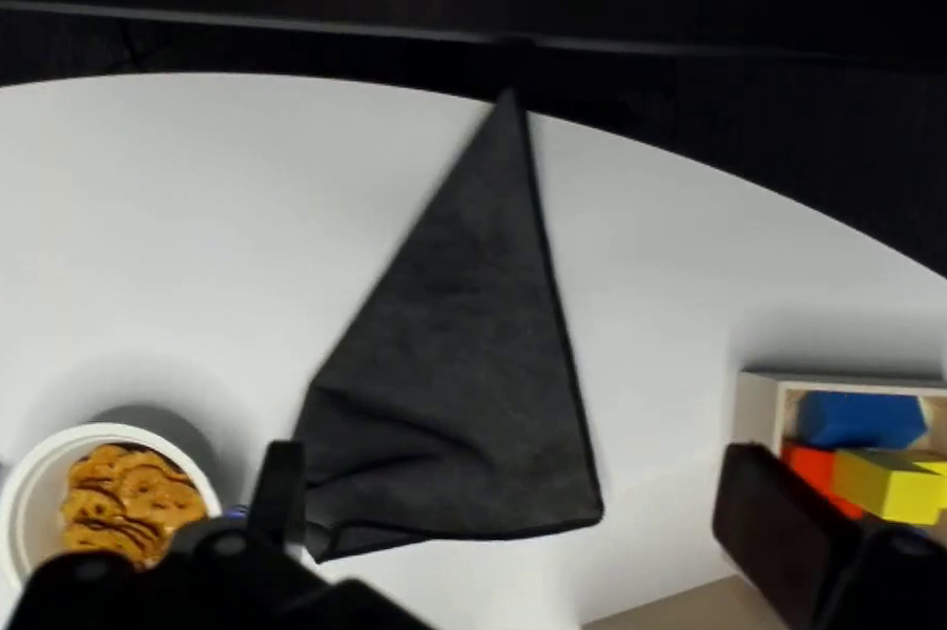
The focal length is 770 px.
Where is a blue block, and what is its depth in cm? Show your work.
Pixel: (845, 421)
Endpoints: (862, 394), (862, 446)
Apparent span = 446 - 394 = 52 px
Real span ~ 3.4 cm
Depth = focal length * real span / apparent span = 770 * 3.4 / 52 = 50.3 cm
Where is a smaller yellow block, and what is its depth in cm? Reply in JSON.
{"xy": [897, 489], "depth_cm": 45.2}
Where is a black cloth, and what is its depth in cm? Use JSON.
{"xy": [444, 437], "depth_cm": 52.8}
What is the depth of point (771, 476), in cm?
13.9
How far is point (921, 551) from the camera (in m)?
0.113
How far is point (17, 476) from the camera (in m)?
0.510
